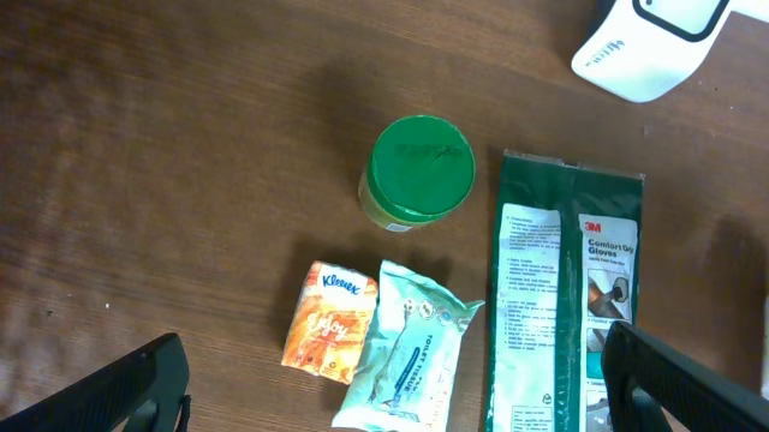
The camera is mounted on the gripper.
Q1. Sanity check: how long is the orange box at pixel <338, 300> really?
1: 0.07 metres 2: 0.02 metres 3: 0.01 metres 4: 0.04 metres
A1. 1: 0.07 metres

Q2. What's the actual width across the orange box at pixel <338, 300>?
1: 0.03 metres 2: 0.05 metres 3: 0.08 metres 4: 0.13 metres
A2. 2: 0.05 metres

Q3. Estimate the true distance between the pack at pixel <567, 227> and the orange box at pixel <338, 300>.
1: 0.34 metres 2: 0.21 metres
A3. 2: 0.21 metres

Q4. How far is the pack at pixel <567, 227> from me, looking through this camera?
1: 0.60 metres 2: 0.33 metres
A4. 2: 0.33 metres

